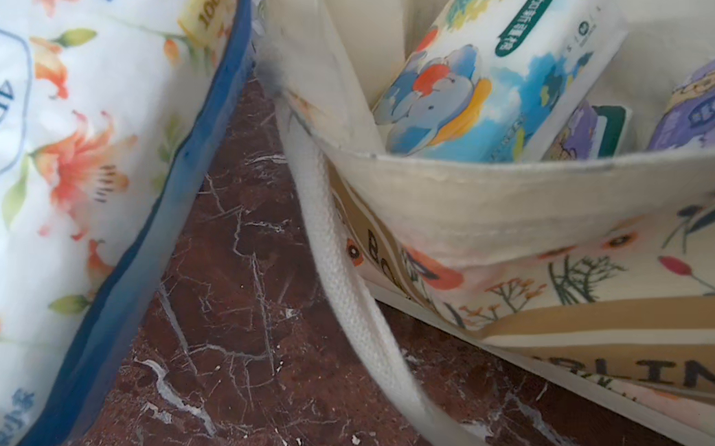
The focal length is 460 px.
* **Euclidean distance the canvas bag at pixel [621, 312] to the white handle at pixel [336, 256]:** 119 millimeters
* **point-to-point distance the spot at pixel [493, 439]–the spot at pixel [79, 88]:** 318 millimeters
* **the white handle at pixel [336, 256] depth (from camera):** 171 millimeters
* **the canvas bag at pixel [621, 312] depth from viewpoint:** 210 millimeters
